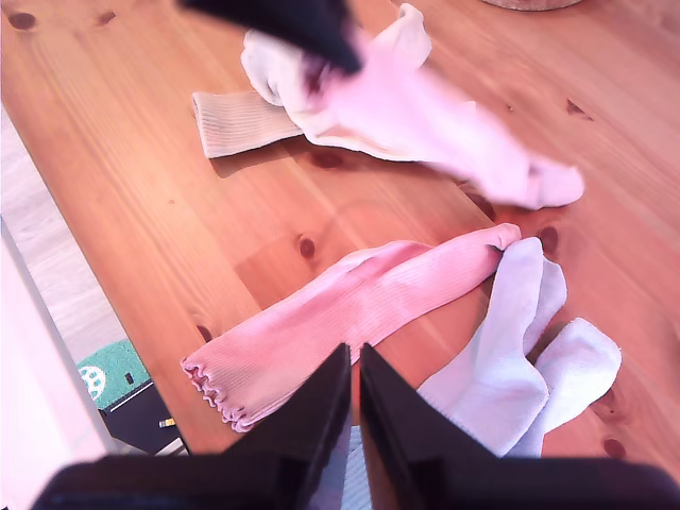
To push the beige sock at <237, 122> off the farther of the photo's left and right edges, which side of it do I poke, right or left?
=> left
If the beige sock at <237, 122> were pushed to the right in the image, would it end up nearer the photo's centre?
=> yes
